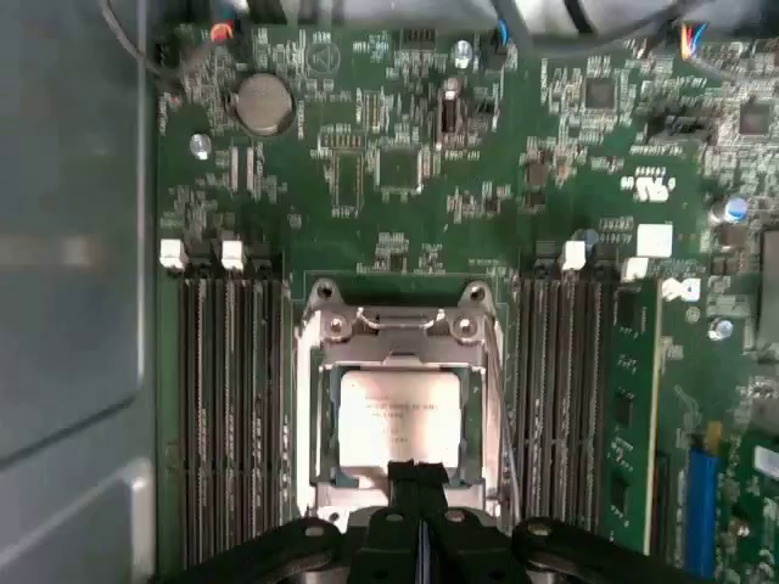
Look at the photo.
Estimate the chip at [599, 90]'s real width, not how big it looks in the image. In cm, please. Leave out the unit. 1.3
